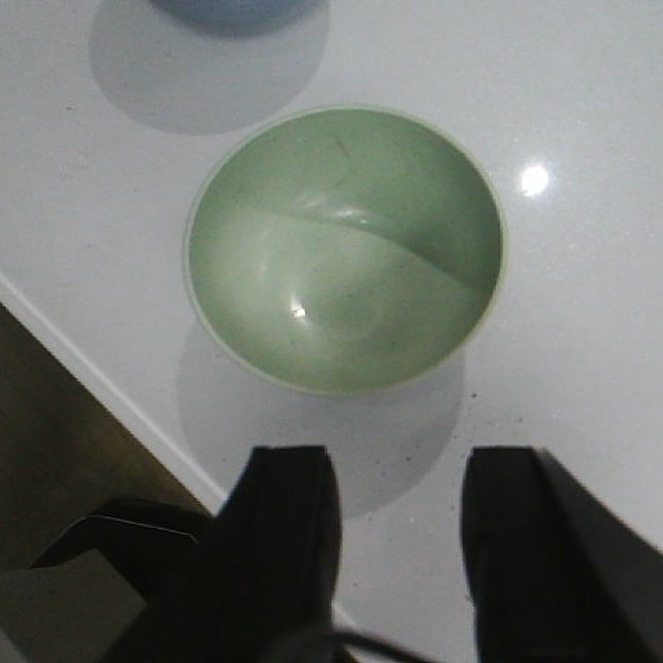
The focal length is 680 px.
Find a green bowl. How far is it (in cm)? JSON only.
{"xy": [343, 241], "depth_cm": 32.3}
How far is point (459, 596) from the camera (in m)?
0.29
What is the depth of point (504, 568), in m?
0.08
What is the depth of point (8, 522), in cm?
101.3
